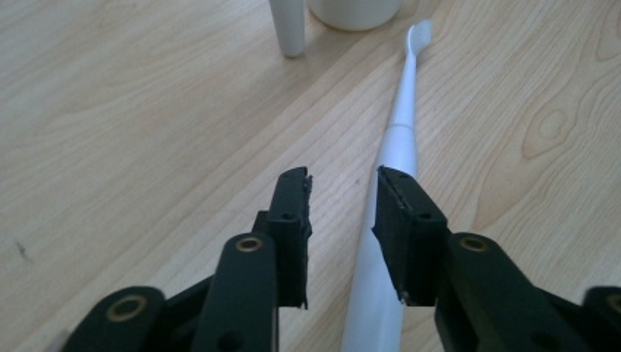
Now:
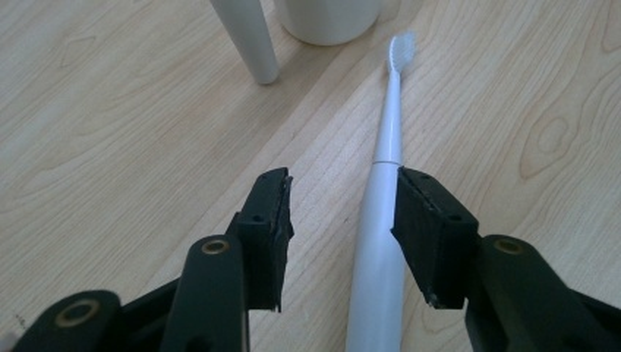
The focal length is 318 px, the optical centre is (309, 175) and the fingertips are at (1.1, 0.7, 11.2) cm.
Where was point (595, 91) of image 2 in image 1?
[591, 91]
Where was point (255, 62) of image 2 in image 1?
[284, 37]
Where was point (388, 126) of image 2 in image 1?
[404, 97]
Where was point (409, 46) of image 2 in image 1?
[426, 31]
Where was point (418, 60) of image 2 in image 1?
[432, 51]
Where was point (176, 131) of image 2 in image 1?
[201, 90]
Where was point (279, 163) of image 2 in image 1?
[297, 127]
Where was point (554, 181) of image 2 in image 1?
[554, 163]
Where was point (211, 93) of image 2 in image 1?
[239, 60]
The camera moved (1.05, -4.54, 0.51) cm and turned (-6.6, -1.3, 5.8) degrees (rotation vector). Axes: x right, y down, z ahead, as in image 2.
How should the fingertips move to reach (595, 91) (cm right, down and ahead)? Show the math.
Match in image 1: (591, 91)
Lens distortion: small
Without the rotation = (591, 91) rotated by (6.6, 1.3, -5.8) degrees = (605, 17)
Shift in y = 17 − 91 = -74 px
Pixels from centre = 17 − 175 = -158 px
Depth = (focal length × move down − pixels from centre × move ahead) ÷ shift = (318 × (-4.54) − (-158) × 0.51) ÷ (-74) = (-1443.72 − (-80.58)) ÷ (-74) = -1363.14 ÷ (-74) = 18.4 cm
Right of the camera ≈ 16.7 cm
Down from the camera ≈ -4.9 cm
From the fingertips = (right, down, depth) − fingertips = (16.7, -4.9, 18.4) − (1.1, 0.7, 11.2) = (15.6, -5.6, 7.2) cm
Between the fingers? no
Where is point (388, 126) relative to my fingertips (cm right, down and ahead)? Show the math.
Match in image 1: (404, 97)
Lens distortion: small
Without the rotation = (404, 97) rotated by (6.6, 1.3, -5.8) degrees = (405, 46)
Shift in y = 46 − 126 = -80 px
Pixels from centre = 46 − 175 = -129 px
Depth = (focal length × move down − pixels from centre × move ahead) ÷ shift = (318 × (-4.54) − (-129) × 0.51) ÷ (-80) = (-1443.72 − (-65.79)) ÷ (-80) = -1377.93 ÷ (-80) = 17.2 cm
Right of the camera = (x − centre x) × depth ÷ focal length = (388 − 309) × 17.2 ÷ 318 = 4.3 cm
Down from the camera = (y − centre y) × depth ÷ focal length = (126 − 175) × 17.2 ÷ 318 = -2.7 cm
From the fingertips = (right, down, depth) − fingertips = (4.3, -2.7, 17.2) − (1.1, 0.7, 11.2) = (3.2, -3.4, 6.0) cm
Between the fingers? no
